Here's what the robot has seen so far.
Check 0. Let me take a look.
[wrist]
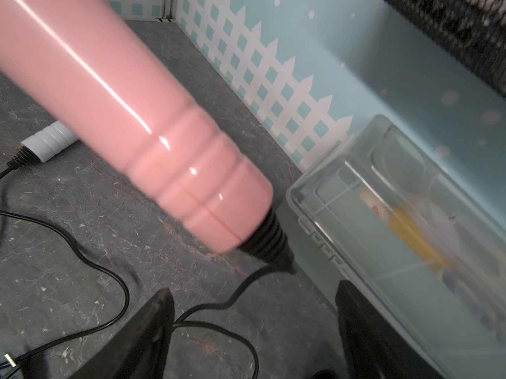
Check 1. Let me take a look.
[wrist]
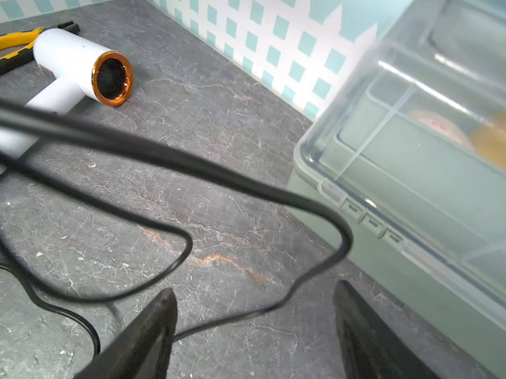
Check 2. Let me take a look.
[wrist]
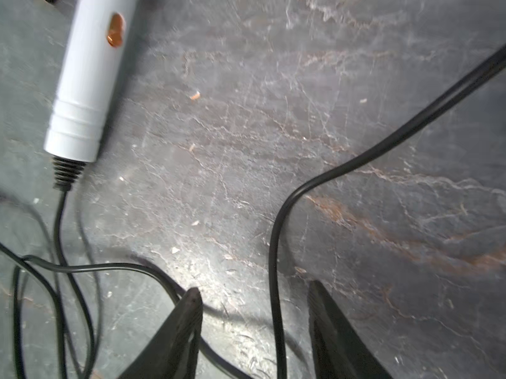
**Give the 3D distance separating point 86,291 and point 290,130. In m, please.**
0.202 meters

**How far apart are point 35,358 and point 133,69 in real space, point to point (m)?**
0.248 meters

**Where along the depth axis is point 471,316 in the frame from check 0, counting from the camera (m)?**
0.242 meters

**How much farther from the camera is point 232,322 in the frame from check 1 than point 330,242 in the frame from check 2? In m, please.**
0.105 meters

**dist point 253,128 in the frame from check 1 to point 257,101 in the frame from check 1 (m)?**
0.072 meters

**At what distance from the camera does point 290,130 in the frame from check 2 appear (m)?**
0.141 meters

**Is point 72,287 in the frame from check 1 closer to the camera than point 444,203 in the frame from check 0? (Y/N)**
Y

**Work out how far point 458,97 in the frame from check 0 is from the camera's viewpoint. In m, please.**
0.332 meters

